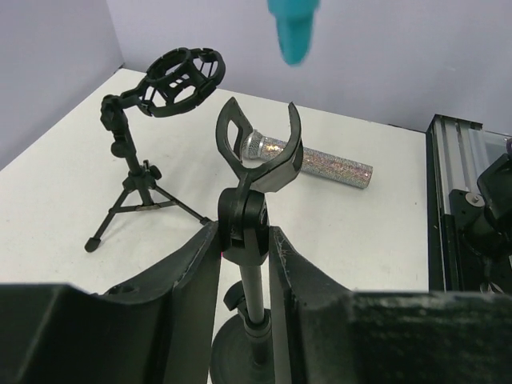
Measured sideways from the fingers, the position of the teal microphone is 1.0 inches to the right.
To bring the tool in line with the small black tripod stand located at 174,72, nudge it left.
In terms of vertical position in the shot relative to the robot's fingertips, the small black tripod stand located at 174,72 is further up.
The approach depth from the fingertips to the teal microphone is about 4.2 inches.
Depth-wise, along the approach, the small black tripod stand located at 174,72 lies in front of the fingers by 7.9 inches.
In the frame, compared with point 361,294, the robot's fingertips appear higher.
